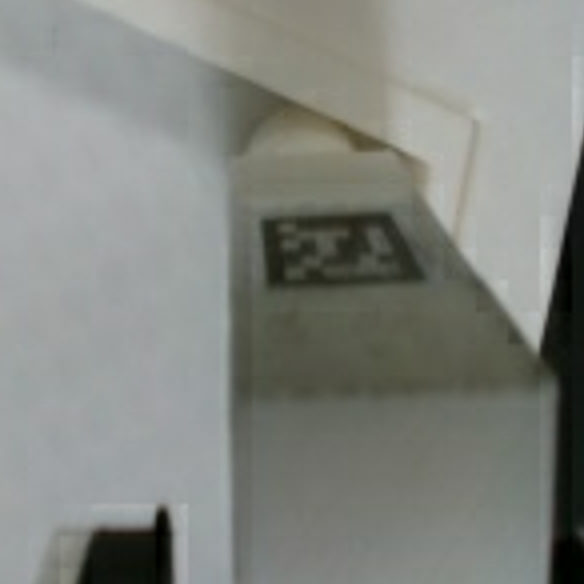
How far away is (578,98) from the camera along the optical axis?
0.123m

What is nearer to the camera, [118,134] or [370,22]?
[370,22]

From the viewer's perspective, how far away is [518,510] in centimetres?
6.3

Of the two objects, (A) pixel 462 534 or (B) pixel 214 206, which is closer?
(A) pixel 462 534

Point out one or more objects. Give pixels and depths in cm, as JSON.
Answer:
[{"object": "tabletop", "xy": [38, 242], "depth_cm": 14.7}, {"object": "leg", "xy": [398, 442], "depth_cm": 6.1}]

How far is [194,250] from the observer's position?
0.150 m

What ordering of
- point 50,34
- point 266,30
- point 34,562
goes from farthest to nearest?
1. point 34,562
2. point 50,34
3. point 266,30

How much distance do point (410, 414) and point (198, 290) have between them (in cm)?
9.7

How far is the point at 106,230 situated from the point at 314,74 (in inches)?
2.27

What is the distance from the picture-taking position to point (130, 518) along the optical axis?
0.161 meters

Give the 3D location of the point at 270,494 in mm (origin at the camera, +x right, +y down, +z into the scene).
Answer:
(-2, 11, 61)

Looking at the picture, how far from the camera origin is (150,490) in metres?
0.160

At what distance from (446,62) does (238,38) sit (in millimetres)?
40

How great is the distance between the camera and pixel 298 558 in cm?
6.2

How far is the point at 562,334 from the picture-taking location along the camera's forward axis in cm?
16.1

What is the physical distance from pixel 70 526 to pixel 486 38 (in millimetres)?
118

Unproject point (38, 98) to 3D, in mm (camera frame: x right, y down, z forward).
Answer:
(-57, -25, 141)

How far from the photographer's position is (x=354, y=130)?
0.400 feet
